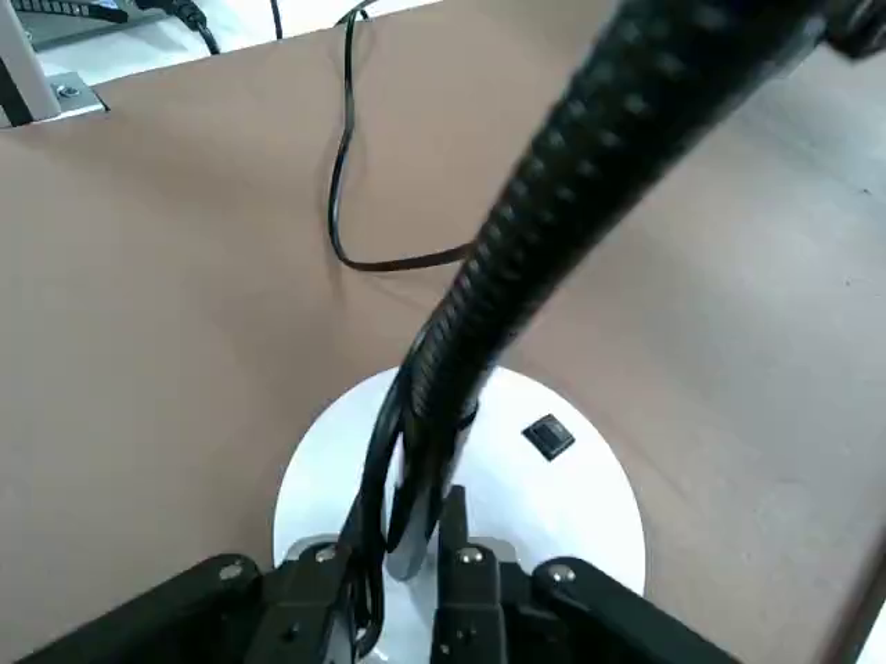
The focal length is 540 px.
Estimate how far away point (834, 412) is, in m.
0.27
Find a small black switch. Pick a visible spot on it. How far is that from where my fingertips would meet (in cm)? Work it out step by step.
Where the fingertips would meet: pixel (417, 513), depth ≈ 15.6 cm
Small black switch: pixel (551, 439), depth ≈ 22.7 cm
Ahead = object depth − fingertip depth = 22.7 − 15.6 = 7.1 cm
Right of the fingertips ≈ 5.3 cm
Down from the fingertips ≈ -0.9 cm
Straight-line distance = √(ahead² + right² + down²) = √(7.1² + 5.3² + (-0.9)²) = 8.9 cm
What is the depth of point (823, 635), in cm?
20.6
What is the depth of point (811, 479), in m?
0.25
